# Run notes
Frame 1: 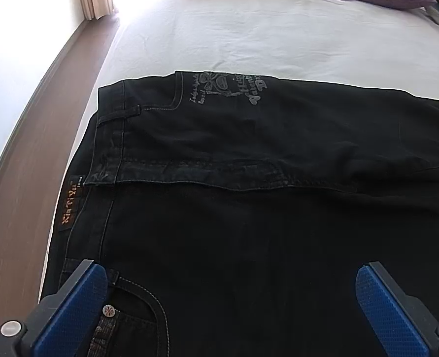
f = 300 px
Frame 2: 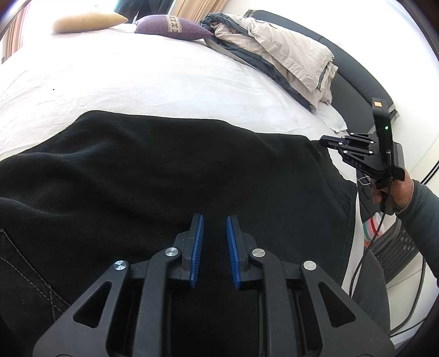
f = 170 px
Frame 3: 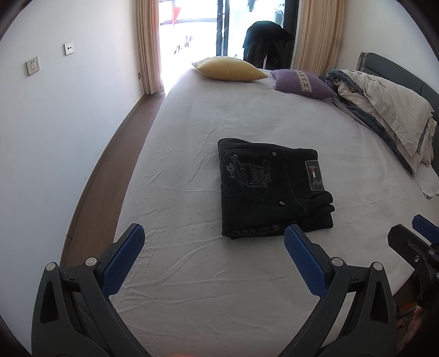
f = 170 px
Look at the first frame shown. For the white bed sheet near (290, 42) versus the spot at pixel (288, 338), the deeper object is the white bed sheet near (290, 42).
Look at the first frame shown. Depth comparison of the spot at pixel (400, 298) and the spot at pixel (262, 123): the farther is the spot at pixel (262, 123).
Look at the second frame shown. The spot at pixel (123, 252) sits 9.5 cm from the camera.
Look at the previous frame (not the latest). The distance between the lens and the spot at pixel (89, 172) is 10.4 cm.
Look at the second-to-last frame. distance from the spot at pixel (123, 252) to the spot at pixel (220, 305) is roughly 8.1 cm
